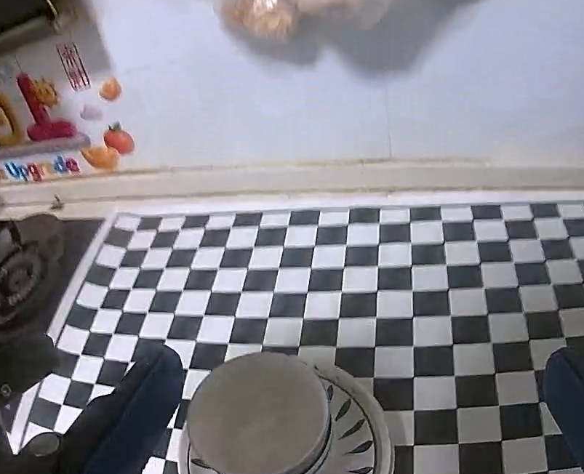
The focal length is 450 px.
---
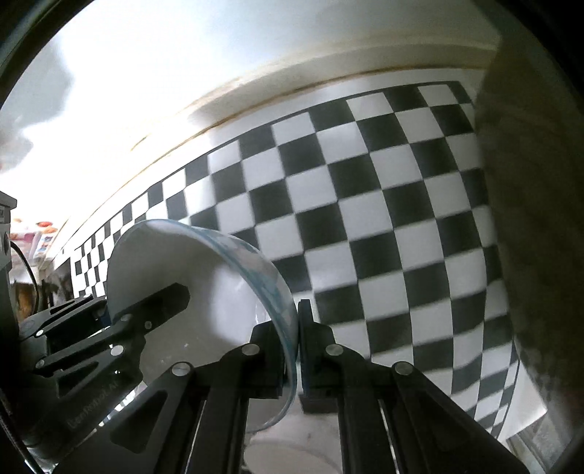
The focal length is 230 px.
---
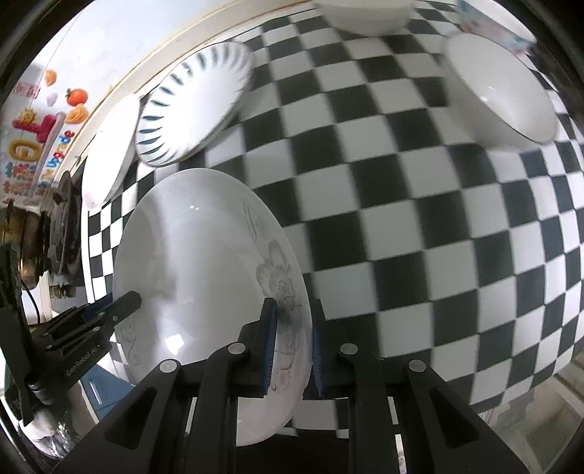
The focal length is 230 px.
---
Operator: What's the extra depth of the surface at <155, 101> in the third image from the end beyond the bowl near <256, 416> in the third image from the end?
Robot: ~338 mm
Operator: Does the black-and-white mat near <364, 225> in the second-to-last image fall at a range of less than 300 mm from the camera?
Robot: Yep
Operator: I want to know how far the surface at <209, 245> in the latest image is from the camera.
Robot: ~163 mm
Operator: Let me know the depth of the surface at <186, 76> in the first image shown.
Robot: ~635 mm
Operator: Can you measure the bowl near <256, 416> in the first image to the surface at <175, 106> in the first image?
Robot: ~512 mm
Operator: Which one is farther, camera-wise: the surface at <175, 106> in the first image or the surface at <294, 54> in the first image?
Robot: The surface at <175, 106> in the first image
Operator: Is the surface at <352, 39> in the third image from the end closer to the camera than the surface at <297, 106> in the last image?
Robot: Nope
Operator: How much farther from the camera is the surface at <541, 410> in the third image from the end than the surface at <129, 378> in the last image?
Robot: 113 mm
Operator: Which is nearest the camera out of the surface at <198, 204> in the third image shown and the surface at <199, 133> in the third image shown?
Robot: The surface at <198, 204> in the third image shown
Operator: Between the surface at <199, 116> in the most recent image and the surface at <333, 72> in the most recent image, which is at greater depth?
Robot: The surface at <199, 116> in the most recent image
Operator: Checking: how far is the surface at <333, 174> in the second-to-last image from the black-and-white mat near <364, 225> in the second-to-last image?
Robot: ~64 mm
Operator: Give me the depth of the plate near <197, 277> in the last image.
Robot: ~172 mm
